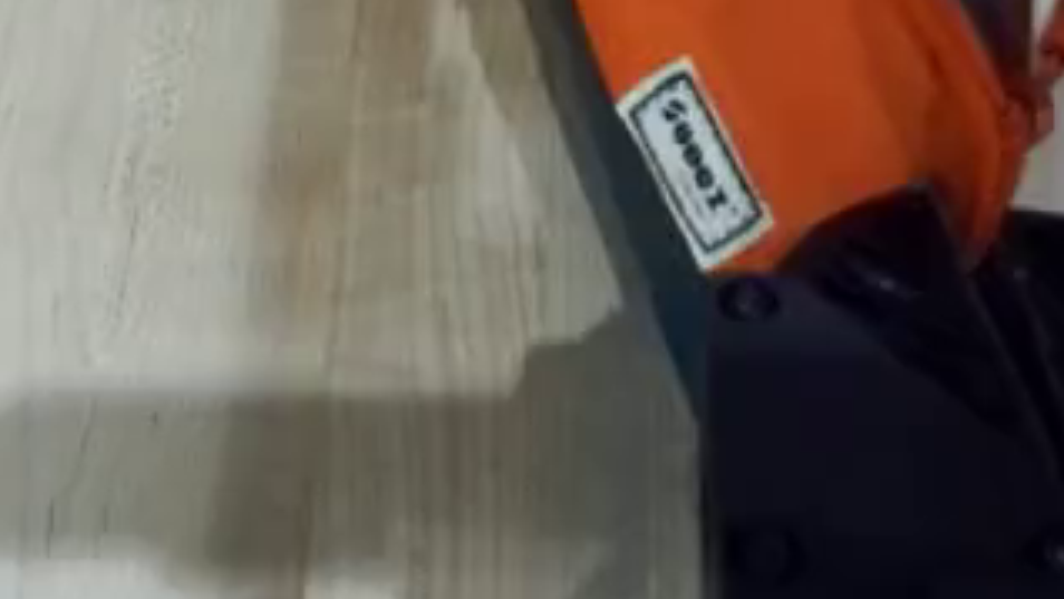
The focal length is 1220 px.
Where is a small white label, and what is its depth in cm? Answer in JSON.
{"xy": [674, 122], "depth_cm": 21.2}
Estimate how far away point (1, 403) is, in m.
0.236
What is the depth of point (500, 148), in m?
0.277
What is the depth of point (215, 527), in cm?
24.0
